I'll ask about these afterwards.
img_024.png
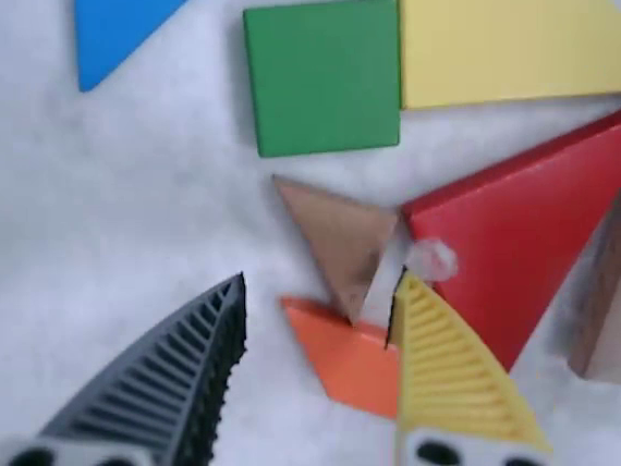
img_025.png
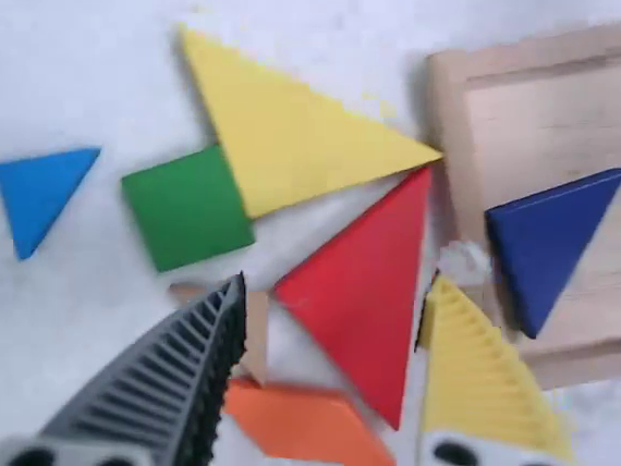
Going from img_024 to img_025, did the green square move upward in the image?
No.
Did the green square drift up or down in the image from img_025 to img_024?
Up.
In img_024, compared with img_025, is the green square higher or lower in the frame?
Higher.
